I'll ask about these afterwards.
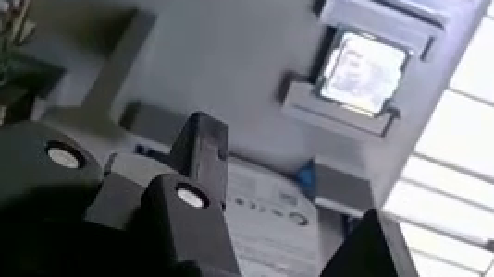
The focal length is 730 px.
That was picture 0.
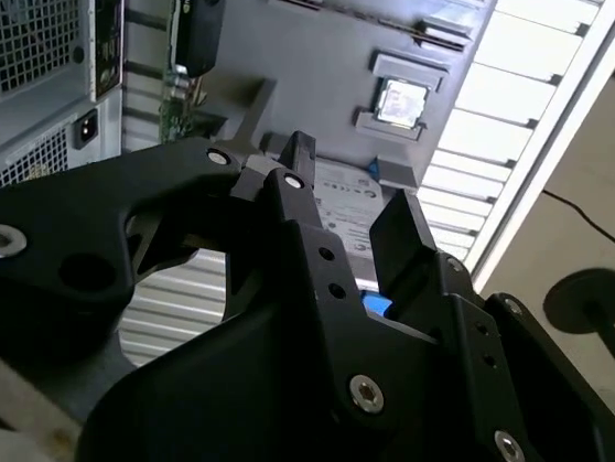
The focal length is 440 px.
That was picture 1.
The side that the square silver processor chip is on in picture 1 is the right.
